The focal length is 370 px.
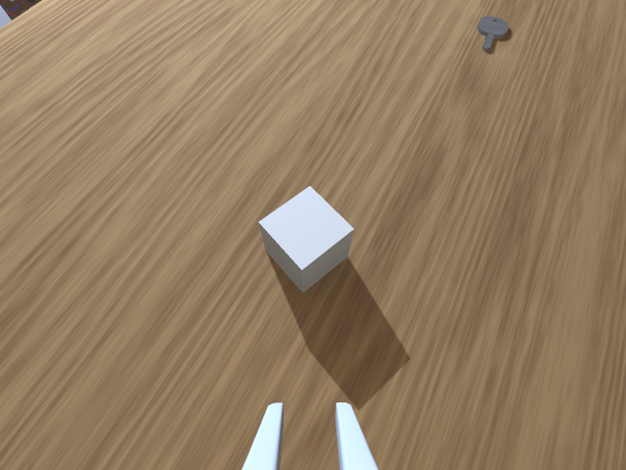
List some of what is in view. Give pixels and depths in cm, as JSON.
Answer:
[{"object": "cube", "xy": [306, 238], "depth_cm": 19.5}, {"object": "key", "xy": [492, 29], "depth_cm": 32.9}]

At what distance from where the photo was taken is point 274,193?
0.826 ft

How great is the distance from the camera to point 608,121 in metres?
0.284

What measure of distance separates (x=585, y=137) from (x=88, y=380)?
14.45 inches

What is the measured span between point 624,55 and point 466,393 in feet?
1.086

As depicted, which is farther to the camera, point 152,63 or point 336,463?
point 152,63

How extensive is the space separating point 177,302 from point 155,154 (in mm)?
115

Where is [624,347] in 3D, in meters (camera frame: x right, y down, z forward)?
(0.175, 0.063, 0.206)

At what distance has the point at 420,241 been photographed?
236 millimetres

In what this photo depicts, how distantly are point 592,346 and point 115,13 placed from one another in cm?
45.3

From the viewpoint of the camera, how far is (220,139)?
0.273 meters

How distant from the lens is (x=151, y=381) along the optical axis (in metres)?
0.196

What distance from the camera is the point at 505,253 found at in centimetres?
23.2

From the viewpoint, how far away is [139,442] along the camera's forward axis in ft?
0.601

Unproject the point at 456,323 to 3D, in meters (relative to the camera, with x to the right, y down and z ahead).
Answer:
(0.083, 0.051, 0.212)

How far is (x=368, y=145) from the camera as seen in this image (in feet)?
0.891

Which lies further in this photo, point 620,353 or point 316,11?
point 316,11

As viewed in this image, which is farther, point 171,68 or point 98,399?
point 171,68
